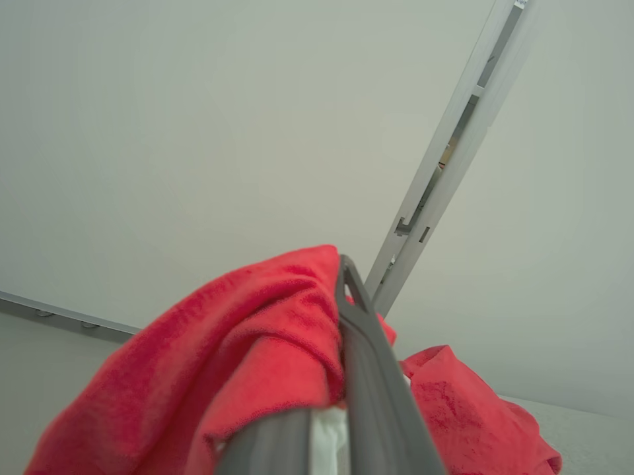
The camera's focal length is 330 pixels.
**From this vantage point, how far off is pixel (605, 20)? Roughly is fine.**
0.49 m

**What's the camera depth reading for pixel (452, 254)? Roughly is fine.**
0.66 m

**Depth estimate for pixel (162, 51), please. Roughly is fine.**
0.49 m

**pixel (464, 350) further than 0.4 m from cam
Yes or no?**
Yes

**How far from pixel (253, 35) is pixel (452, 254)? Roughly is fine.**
0.54 m

